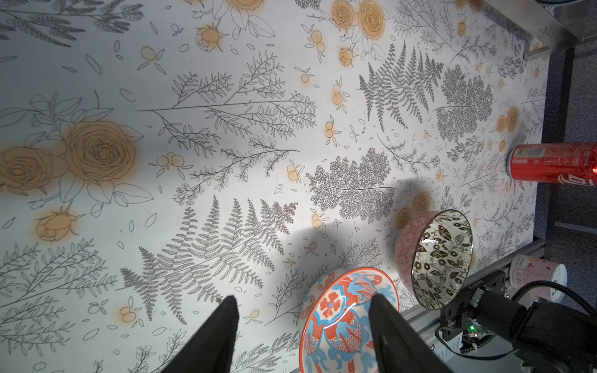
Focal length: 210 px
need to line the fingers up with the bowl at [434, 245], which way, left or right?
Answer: Right.
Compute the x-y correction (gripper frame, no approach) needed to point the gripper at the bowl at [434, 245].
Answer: Right 7.6 inches, down 4.9 inches.
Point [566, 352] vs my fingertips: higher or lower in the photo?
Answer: Lower.
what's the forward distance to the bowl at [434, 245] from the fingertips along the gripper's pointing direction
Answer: 6.9 inches.
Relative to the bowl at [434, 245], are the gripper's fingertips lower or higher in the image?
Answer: Lower.
